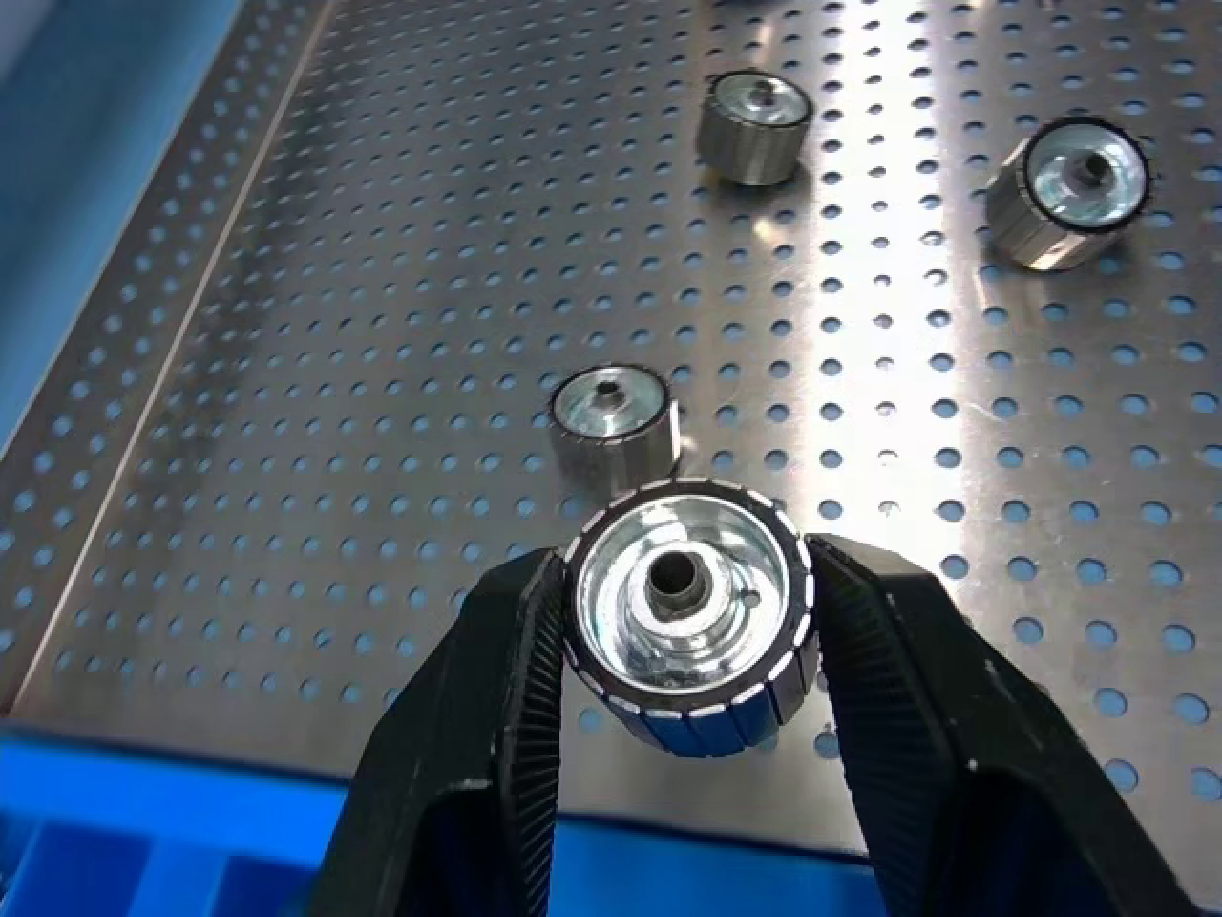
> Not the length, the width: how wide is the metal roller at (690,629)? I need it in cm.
3.3
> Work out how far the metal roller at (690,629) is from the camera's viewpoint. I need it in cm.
9.8
